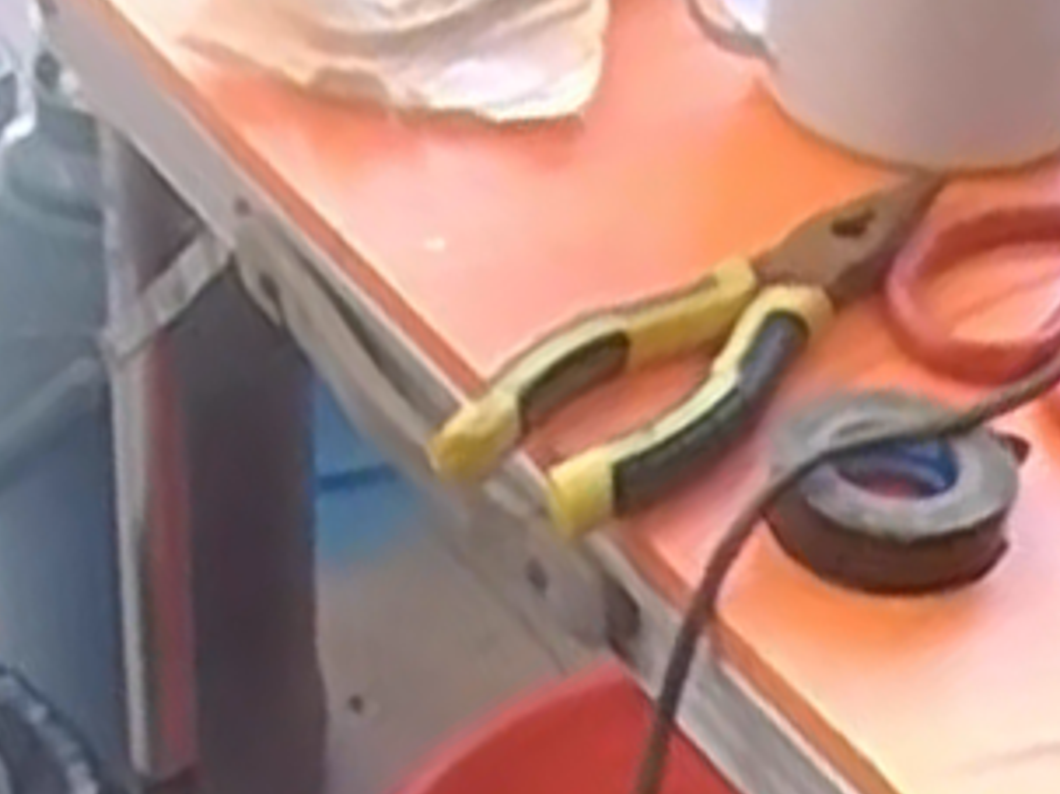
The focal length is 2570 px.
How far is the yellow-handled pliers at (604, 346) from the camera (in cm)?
61.7
